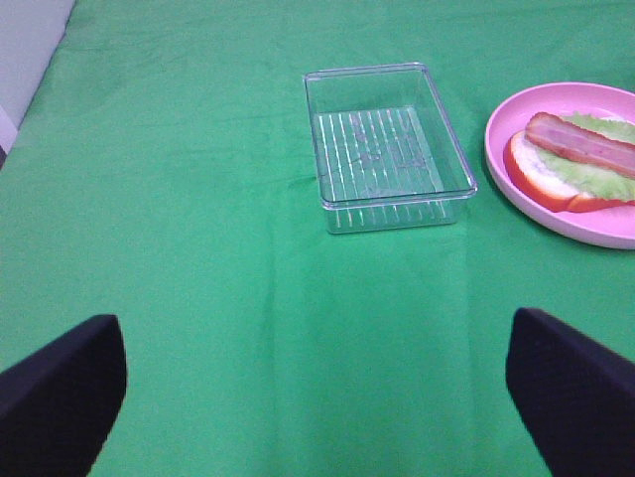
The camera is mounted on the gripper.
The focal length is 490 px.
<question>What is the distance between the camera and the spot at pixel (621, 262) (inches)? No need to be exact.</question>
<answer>17 in</answer>
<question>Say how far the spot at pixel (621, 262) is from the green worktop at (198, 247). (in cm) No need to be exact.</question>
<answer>37 cm</answer>
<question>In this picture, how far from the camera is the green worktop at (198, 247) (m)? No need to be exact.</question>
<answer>0.44 m</answer>
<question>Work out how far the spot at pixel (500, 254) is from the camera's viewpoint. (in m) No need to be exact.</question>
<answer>0.43 m</answer>
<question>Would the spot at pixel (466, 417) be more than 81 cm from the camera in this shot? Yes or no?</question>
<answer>no</answer>
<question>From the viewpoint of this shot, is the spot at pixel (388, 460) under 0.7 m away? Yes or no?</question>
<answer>yes</answer>
